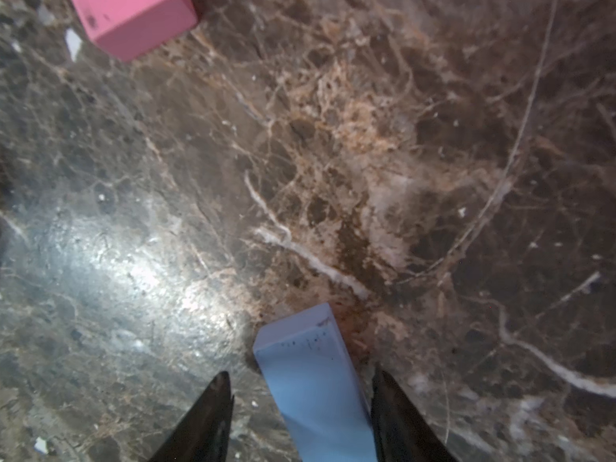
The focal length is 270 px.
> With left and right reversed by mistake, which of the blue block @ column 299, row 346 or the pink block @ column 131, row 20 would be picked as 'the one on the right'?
the pink block
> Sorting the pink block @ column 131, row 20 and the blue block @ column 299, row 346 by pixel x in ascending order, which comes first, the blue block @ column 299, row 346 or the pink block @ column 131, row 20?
the pink block
